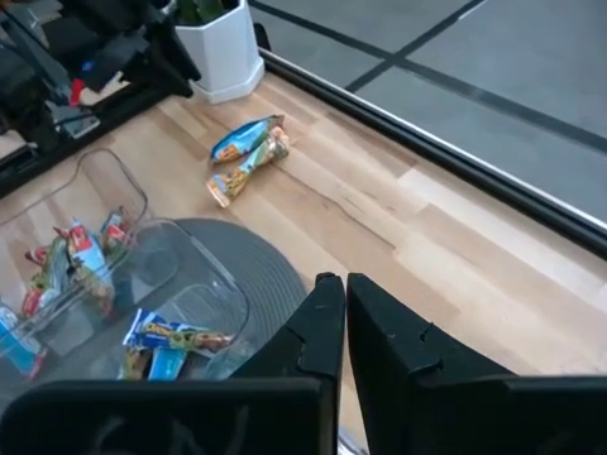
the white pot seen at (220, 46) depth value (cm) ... 61.5
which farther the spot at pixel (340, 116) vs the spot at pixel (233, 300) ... spot at pixel (340, 116)
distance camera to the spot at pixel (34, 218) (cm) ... 61.5
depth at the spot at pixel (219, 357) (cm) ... 40.5
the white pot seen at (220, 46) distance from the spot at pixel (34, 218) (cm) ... 37.6
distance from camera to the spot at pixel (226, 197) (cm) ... 55.1
